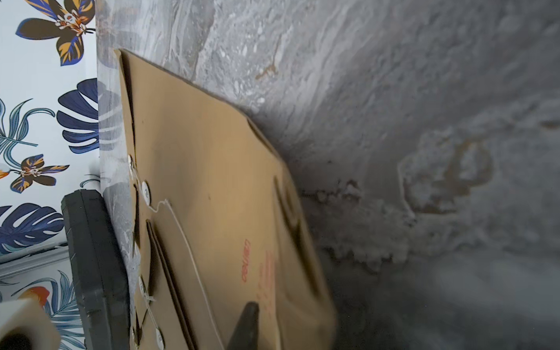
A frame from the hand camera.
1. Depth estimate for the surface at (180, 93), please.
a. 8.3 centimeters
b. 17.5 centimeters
b. 17.5 centimeters
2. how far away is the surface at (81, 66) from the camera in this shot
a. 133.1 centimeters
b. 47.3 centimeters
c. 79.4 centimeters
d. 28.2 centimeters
b. 47.3 centimeters
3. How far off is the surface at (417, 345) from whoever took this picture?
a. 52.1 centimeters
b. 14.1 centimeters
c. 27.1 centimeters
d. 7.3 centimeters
d. 7.3 centimeters
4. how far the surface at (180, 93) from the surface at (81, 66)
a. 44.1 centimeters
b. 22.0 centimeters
a. 44.1 centimeters
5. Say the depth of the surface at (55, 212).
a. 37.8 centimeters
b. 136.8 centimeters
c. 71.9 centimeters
c. 71.9 centimeters
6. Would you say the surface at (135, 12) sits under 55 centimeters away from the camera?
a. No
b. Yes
b. Yes
